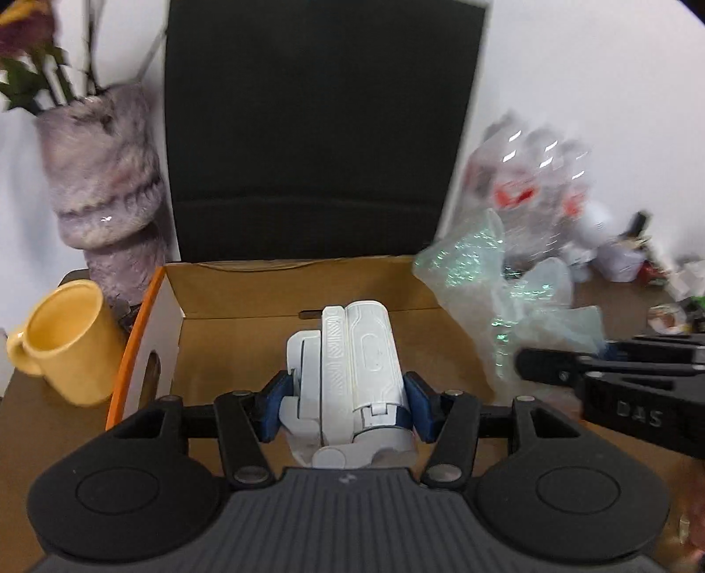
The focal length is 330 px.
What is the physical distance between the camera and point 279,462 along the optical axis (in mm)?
220

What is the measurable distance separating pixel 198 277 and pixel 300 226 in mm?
108

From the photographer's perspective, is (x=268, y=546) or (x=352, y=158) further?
(x=352, y=158)

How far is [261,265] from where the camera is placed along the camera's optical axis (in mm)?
293

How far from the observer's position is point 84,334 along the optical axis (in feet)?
0.650

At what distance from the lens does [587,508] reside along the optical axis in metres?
0.039

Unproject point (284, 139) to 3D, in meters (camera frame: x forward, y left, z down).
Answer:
(0.236, 0.051, -0.125)

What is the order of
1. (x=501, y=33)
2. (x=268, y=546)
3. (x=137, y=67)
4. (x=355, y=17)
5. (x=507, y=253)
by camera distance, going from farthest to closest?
(x=507, y=253), (x=501, y=33), (x=137, y=67), (x=355, y=17), (x=268, y=546)

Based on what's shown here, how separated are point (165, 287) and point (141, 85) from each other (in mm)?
199

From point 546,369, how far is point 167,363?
28.4 centimetres

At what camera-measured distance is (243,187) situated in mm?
257

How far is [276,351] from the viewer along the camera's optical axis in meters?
0.302

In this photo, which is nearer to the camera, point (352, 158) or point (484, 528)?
point (484, 528)

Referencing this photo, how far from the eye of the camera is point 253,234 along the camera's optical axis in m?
0.289

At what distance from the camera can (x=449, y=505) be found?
0.050 metres

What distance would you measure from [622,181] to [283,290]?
620 mm

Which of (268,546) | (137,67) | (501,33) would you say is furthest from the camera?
(501,33)

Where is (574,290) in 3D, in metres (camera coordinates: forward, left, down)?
(0.447, -0.366, -0.011)

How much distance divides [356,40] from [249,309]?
26.4 cm

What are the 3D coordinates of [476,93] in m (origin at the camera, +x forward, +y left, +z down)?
(0.322, -0.153, -0.246)

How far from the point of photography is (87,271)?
36.0 centimetres

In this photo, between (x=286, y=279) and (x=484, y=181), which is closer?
(x=286, y=279)

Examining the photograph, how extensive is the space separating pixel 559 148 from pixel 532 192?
3.78 inches
